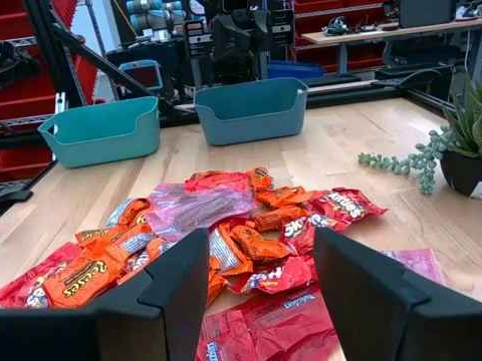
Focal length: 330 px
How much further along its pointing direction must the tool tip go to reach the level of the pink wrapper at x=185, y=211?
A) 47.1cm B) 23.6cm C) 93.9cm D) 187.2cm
B
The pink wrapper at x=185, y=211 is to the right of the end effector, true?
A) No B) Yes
A
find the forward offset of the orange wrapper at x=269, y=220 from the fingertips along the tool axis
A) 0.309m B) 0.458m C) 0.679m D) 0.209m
D
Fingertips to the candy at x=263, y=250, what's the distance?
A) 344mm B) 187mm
B
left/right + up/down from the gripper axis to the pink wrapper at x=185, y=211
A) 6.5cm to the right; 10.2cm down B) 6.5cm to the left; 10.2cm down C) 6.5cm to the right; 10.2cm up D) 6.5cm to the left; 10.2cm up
B
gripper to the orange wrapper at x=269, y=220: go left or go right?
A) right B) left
A
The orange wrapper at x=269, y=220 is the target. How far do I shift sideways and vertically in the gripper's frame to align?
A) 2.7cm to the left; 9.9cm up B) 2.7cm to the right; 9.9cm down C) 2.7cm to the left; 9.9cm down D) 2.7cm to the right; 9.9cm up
B
